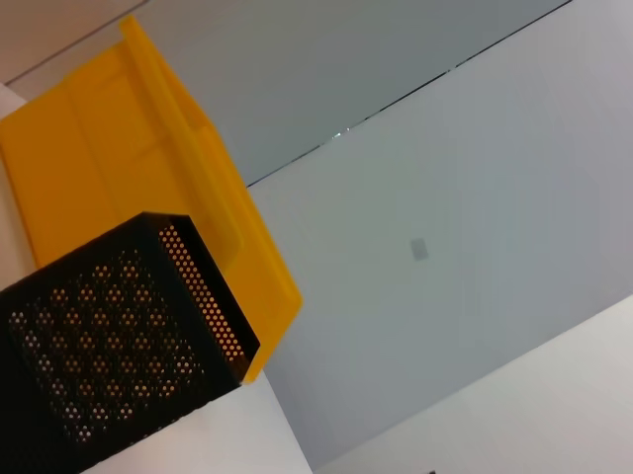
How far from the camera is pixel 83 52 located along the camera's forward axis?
485 millimetres

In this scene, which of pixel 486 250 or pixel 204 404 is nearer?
pixel 204 404

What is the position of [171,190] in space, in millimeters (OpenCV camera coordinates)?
(-80, -29, 348)

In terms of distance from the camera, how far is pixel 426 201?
856 millimetres

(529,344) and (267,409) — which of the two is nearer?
(267,409)

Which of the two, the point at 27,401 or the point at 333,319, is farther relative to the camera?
the point at 333,319

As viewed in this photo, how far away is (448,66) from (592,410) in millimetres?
1136

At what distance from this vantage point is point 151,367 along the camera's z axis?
0.217 metres

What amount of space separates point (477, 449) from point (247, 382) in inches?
52.55

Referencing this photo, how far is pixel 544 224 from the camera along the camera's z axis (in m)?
0.848

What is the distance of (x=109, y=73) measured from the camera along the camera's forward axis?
386 mm

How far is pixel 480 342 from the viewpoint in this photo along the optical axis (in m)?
0.849

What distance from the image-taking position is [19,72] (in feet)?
1.541

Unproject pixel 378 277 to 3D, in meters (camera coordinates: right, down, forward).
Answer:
(0.097, 0.054, 0.857)

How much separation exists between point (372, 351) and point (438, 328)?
3.88 inches

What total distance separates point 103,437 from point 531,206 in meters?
0.749

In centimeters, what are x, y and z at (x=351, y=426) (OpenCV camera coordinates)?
(5.9, 26.4, 85.5)

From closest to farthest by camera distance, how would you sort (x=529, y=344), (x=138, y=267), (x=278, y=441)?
(x=138, y=267), (x=278, y=441), (x=529, y=344)

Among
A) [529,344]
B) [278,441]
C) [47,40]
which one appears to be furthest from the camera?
[529,344]

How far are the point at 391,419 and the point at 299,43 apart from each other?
526mm

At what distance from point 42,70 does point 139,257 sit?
13.26 inches

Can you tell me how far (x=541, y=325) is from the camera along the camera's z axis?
846 millimetres

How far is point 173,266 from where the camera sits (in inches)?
8.51
